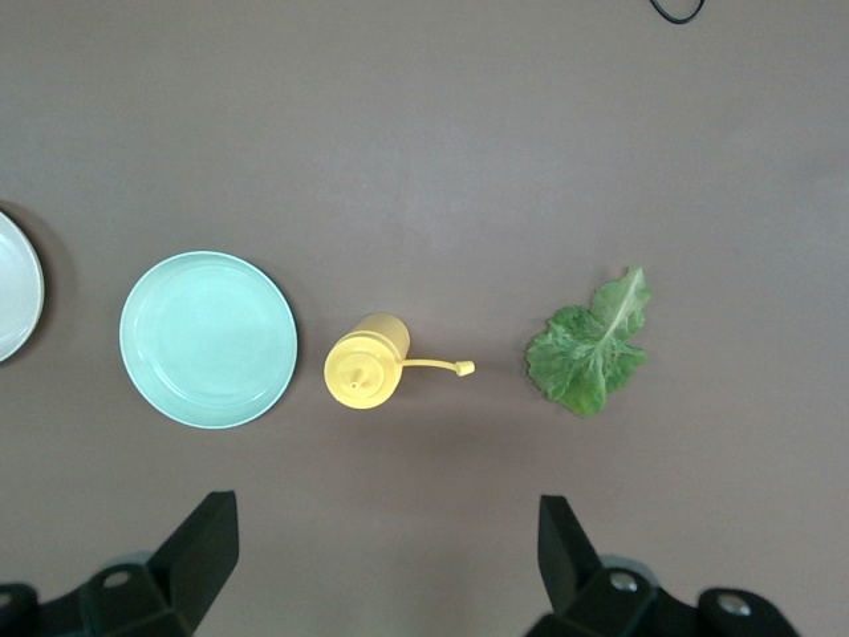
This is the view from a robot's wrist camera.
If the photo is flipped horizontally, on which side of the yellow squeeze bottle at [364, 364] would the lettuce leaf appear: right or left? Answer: Left.
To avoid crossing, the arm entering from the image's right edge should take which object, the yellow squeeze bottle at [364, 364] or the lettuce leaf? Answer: The lettuce leaf.
